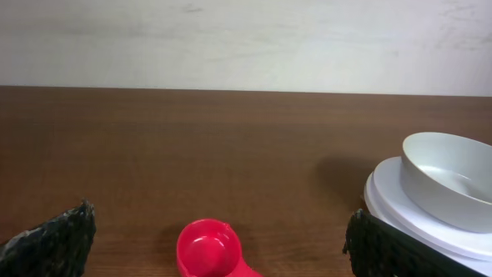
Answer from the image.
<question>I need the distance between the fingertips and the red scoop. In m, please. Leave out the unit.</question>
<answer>0.187</answer>
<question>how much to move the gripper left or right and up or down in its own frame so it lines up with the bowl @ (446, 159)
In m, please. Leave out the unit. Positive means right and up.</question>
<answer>(0.267, -0.105)</answer>
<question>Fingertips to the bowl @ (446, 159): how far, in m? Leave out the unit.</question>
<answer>0.351</answer>
